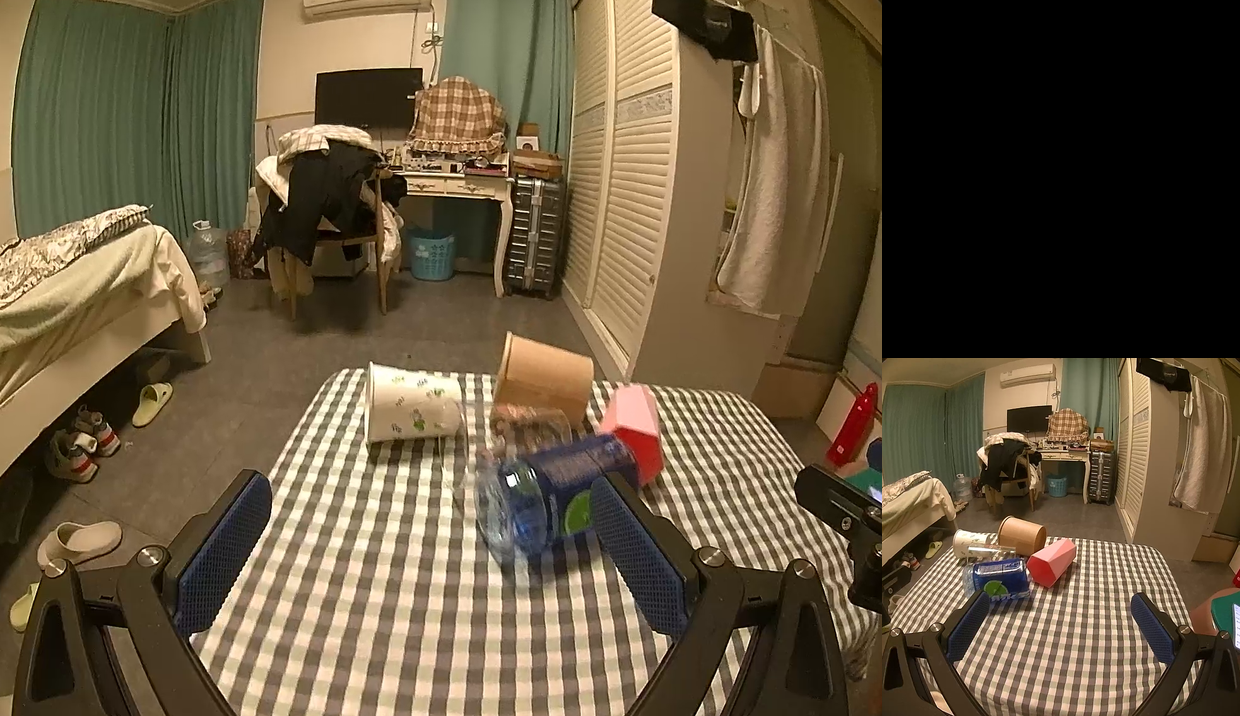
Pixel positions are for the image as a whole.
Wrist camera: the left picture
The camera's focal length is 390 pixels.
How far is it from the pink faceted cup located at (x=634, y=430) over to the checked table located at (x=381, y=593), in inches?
8.9 in.
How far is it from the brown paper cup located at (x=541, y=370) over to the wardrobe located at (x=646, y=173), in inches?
51.1 in.
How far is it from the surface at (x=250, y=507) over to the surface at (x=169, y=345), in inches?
68.3 in.
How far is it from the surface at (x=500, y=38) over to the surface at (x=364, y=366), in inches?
89.6 in.
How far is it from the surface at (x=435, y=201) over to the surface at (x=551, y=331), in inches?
47.8 in.
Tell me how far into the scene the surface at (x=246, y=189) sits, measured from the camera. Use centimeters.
257.2 cm.
